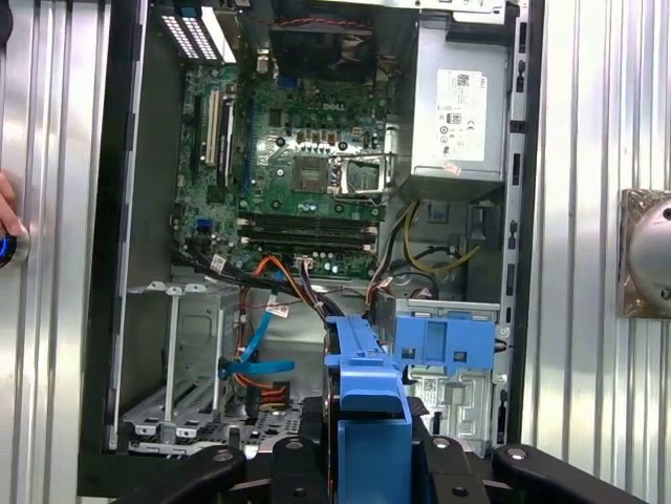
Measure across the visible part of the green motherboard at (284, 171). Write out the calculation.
Physical size ≈ 24.4 cm
Edges: (180, 162), (385, 181)
Apparent size = √((385 - 180)² + (181 - 162)²) = 206 px
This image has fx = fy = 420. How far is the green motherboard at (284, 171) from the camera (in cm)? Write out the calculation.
Distance = focal length · physical size / apparent size = 420 · 24.4 / 206 = 49.7 cm
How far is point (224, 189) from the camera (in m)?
0.430
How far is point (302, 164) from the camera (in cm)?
49.1
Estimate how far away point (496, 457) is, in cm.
11.1
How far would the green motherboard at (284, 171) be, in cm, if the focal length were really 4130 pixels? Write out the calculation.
Distance = focal length · physical size / apparent size = 4130 · 24.4 / 206 = 489.2 cm
